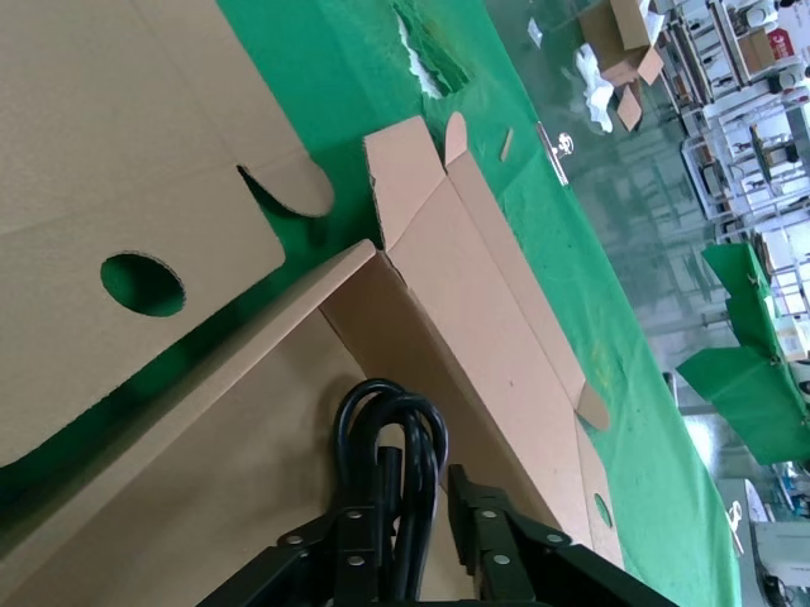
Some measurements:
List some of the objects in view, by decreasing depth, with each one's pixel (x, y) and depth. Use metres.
1. small brown cardboard box: [756, 48], 5.578 m
2. open brown cardboard box: [615, 30], 3.554 m
3. white plastic bag: [598, 94], 3.457 m
4. green cloth: [757, 395], 1.996 m
5. metal clamp: [565, 147], 0.569 m
6. green cloth: [342, 71], 0.311 m
7. open brown cardboard box: [452, 310], 0.263 m
8. open brown cardboard box: [127, 125], 0.174 m

